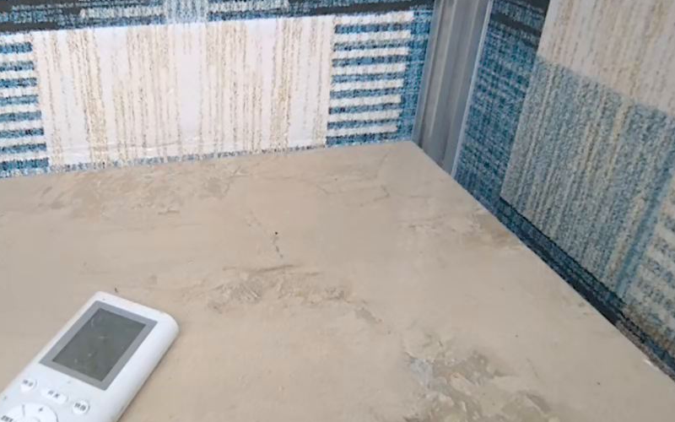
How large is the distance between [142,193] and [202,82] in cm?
11.3

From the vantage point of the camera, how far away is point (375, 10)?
1.678 feet

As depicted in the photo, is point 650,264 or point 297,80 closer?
point 650,264

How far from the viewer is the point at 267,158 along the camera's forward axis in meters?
0.497

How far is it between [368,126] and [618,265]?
0.232 metres

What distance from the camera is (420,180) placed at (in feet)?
1.618

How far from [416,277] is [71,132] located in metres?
0.306

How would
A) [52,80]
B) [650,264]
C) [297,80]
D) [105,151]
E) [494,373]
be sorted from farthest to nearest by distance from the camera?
[297,80], [105,151], [52,80], [650,264], [494,373]

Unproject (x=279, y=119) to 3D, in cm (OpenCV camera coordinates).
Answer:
(-5.7, -7.9, 52.4)

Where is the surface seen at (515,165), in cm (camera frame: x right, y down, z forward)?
(13.1, -3.4, 49.2)

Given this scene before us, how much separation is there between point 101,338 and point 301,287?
0.425 ft

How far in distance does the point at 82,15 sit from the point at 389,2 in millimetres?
260

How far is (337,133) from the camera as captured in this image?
21.64 inches

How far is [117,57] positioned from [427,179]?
0.272m

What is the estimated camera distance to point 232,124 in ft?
1.672

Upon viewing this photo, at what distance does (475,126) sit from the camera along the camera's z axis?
538mm

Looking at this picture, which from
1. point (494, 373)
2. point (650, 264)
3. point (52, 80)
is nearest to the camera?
point (494, 373)

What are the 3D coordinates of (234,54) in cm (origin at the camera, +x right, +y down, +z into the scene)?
(-9.1, -12.6, 48.4)

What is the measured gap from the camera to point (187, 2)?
0.450m

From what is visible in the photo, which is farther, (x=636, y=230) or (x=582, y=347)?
(x=636, y=230)

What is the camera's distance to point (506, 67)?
1.622ft

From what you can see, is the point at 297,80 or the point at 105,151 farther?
the point at 297,80

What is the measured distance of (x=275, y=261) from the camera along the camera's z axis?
378mm
